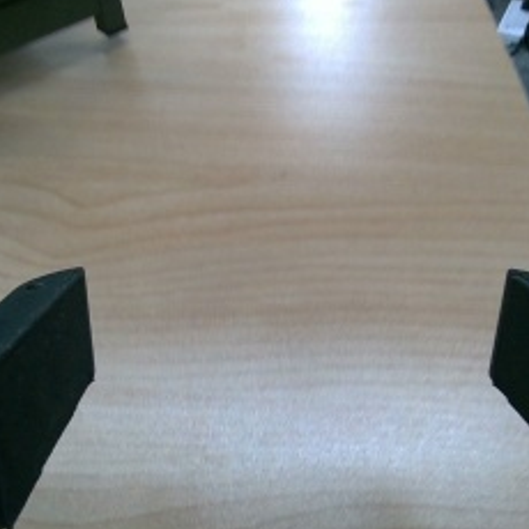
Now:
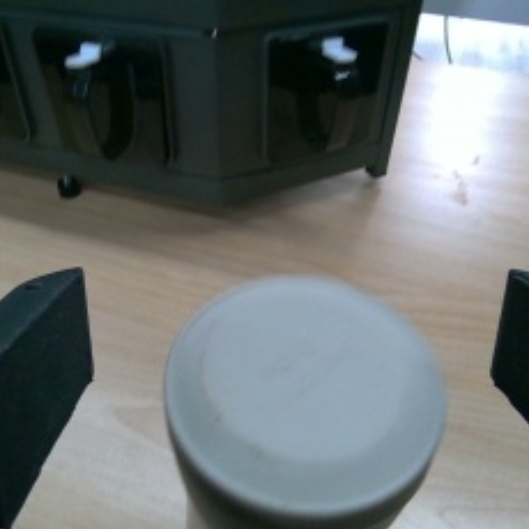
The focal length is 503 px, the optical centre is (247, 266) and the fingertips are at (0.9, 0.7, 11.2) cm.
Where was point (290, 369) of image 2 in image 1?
out of view
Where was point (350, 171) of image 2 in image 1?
[66, 29]
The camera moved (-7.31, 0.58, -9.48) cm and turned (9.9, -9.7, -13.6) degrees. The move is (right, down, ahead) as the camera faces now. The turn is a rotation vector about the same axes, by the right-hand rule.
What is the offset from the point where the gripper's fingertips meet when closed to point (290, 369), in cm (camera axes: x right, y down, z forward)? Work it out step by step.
Match in image 1: out of view, so can't triangulate
Depth by eye ≈ 9.1 cm
Right of the camera = (x - centre x) × depth / focal length = (290 - 247) × 9.1 / 503 = 0.8 cm
Down from the camera = (y - centre y) × depth / focal length = (369 - 266) × 9.1 / 503 = 1.9 cm
From the fingertips = (right, down, depth) - fingertips = (0.8, 1.9, 9.1) - (0.9, 0.7, 11.2) = (-0.1, 1.2, -2.1) cm
Between the fingers? yes
